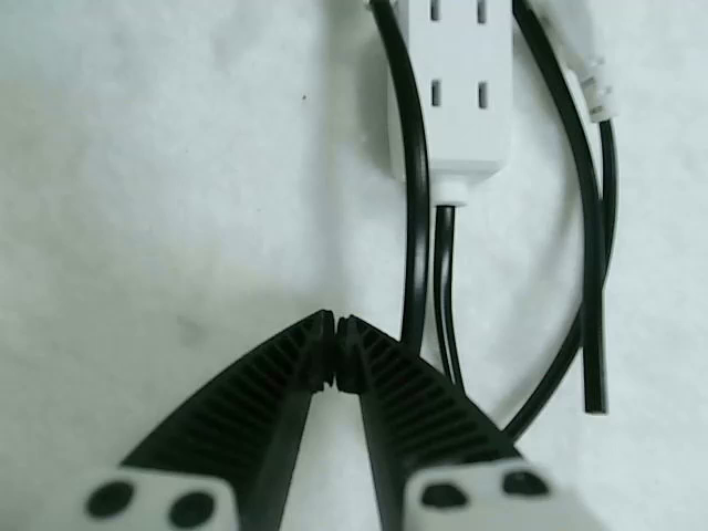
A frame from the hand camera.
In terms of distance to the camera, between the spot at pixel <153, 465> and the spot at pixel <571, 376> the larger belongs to the spot at pixel <571, 376>.
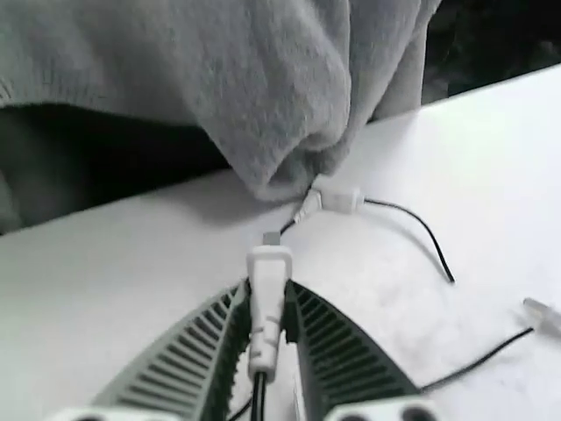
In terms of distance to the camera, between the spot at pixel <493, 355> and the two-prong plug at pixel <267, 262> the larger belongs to the spot at pixel <493, 355>.
